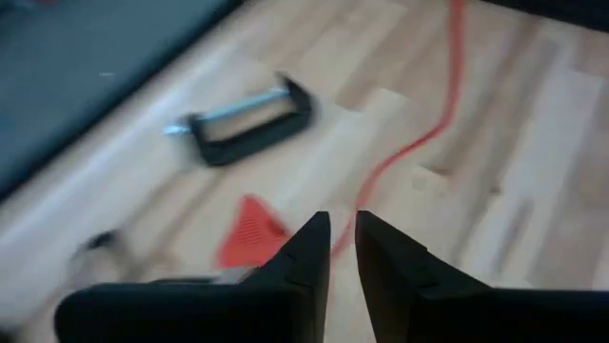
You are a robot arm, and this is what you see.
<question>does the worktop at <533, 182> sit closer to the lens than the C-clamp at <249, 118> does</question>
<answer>yes</answer>
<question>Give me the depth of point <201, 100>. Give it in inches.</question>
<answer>~16.0 inches</answer>
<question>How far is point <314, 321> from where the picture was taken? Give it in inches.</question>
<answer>~2.5 inches</answer>
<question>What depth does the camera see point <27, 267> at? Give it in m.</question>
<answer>~0.312 meters</answer>
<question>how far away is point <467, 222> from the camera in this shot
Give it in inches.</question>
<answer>~11.4 inches</answer>
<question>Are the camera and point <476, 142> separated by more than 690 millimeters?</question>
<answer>no</answer>
